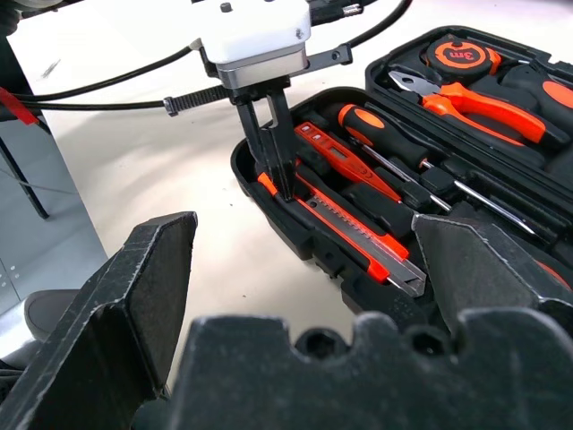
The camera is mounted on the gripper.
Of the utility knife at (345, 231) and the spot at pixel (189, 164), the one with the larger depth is the spot at pixel (189, 164).
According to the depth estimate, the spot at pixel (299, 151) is 27.2 cm from the camera.
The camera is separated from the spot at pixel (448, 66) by 31.1 cm.
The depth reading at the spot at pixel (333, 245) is 22.5 cm.
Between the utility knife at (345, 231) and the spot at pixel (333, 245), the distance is 1.3 cm.
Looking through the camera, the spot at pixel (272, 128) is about 22.2 cm away.
